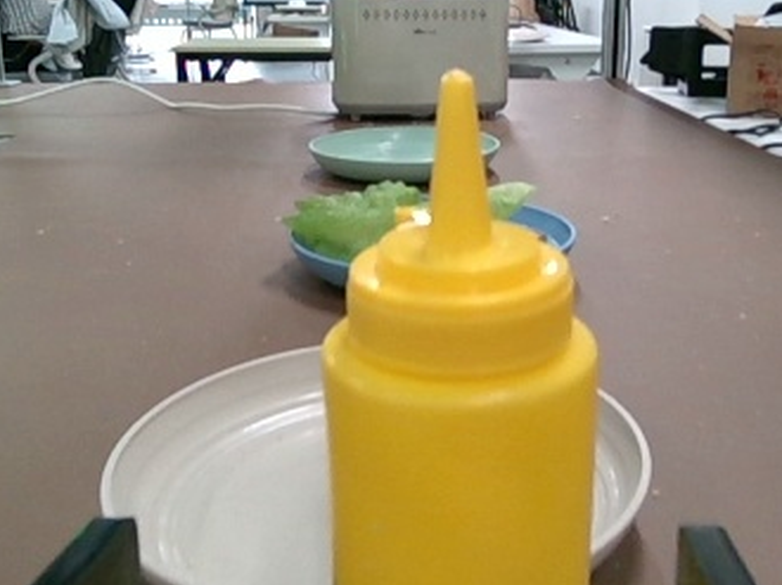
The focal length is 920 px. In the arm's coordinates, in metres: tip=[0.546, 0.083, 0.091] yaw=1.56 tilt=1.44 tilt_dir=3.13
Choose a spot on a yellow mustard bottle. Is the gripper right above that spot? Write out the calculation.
Yellow mustard bottle: at (458, 358)
Where the gripper would land: (417, 543)
Error right in the image ≈ 0.008 m
Error up in the image ≈ -0.016 m (as if seen from straight overhead; perspective puts the point's pixel above the landing spot)
Image right, in the arm's axes = (cos(yaw), sin(yaw)) = (cos(1.56), sin(1.56)) = (0.011, 1.000)
Image up, in the arm's axes = (-sin(yaw), cos(yaw)) = (-1.000, 0.011)
Move = error right × image right + error up × image up = 0.008 × (0.011, 1.000) + (-0.016) × (-1.000, 0.011) = (0.016, 0.008) m
New position = tip + move = (0.546, 0.083) + (0.016, 0.008) = (0.562, 0.091) m
Length of the move = √(0.016² + 0.008²) = 0.018 m
Lined up (within 0.02 m)? 0.018 < 0.02, so yes
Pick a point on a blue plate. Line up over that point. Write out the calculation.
Blue plate: at (321, 271)
Where the gripper would land: (417, 543)
Error right in the image ≈ -0.080 m
Error up in the image ≈ 0.405 m
Image right, in the arm's axes = (cos(yaw), sin(yaw)) = (cos(1.56), sin(1.56)) = (0.011, 1.000)
Image up, in the arm's axes = (-sin(yaw), cos(yaw)) = (-1.000, 0.011)
Move = error right × image right + error up × image up = -0.080 × (0.011, 1.000) + 0.405 × (-1.000, 0.011) = (-0.406, -0.076) m
New position = tip + move = (0.546, 0.083) + (-0.406, -0.076) = (0.140, 0.007) m
Length of the move = √((-0.406)² + (-0.076)²) = 0.413 m
Already lined up (within 0.02 m)? 0.413 ≥ 0.02, so no
